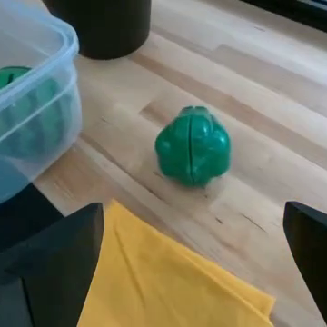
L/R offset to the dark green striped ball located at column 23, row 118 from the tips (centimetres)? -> I'd say 9.3 centimetres to the left.
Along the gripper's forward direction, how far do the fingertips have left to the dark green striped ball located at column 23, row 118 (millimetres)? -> Estimated 67 millimetres.
